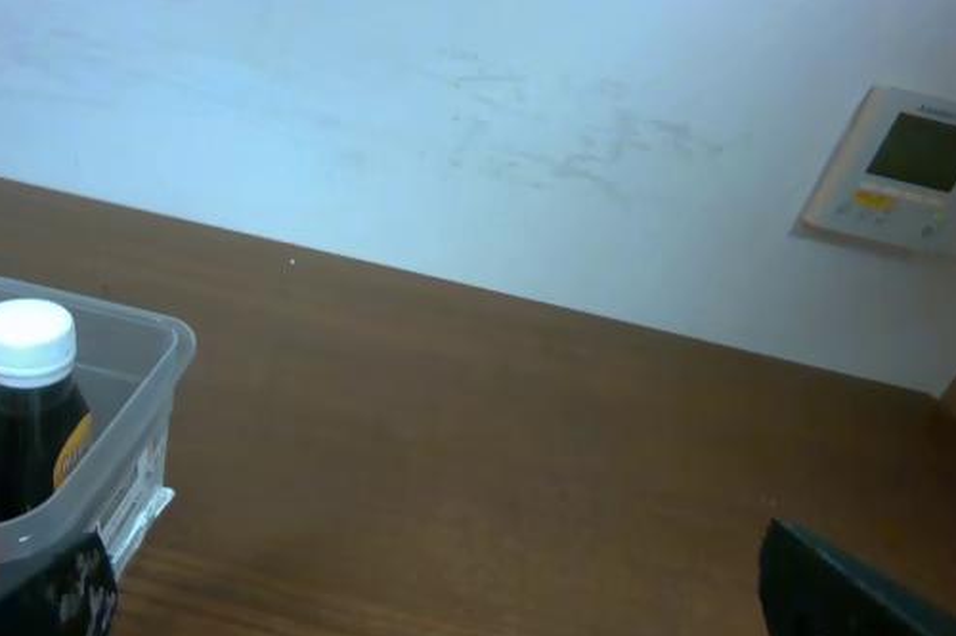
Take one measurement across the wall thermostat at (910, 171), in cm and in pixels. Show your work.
Physical span ≈ 13.5 cm
Edges: (894, 243), (928, 96)
Apparent span = √((928 - 894)² + (243 - 96)²) = 151 px
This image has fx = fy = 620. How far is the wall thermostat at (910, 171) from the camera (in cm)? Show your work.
Distance from the camera = focal length × physical span / apparent span = 620 × 13.5 / 151 = 55.4 cm
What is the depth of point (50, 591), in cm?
7.6
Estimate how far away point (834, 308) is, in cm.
64.5
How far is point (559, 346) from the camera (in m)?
0.560
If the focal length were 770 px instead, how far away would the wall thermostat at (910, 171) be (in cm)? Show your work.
Distance from the camera = focal length × physical span / apparent span = 770 × 13.5 / 151 = 68.8 cm
